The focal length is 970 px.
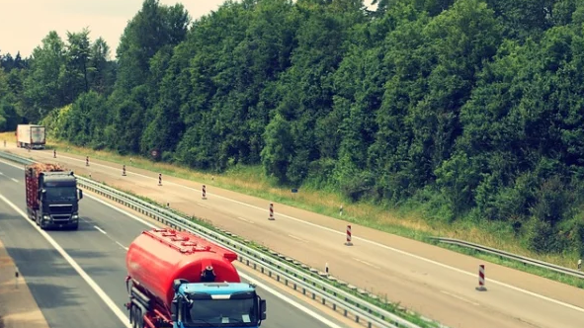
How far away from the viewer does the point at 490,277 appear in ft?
149

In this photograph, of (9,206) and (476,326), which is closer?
(476,326)

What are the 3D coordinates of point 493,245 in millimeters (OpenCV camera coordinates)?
(11712, 4724, 55861)

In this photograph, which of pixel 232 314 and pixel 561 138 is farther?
pixel 561 138

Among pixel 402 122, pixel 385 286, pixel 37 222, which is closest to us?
pixel 385 286

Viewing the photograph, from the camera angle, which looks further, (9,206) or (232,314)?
(9,206)

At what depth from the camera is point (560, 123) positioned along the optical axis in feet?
190

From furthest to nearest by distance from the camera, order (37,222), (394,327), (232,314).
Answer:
(37,222), (394,327), (232,314)

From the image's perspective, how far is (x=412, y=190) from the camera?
7237 centimetres

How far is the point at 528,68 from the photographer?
200 ft

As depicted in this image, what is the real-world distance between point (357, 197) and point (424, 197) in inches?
370

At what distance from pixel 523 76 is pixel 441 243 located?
12.5 meters

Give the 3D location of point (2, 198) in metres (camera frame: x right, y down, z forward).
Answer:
(-23.26, 2.79, 79.46)

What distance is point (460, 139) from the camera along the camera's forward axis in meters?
67.1

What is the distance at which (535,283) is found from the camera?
44.0 m

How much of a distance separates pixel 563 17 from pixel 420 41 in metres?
12.2

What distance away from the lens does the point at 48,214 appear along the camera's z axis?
5935cm

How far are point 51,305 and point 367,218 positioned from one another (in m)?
35.3

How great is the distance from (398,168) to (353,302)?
3940 cm

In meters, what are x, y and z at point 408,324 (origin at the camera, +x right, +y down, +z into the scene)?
(3.72, 5.12, 30.64)

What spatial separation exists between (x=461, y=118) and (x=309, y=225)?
43.6 ft

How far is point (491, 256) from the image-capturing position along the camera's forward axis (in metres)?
51.8

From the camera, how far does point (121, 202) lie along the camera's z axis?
7521cm
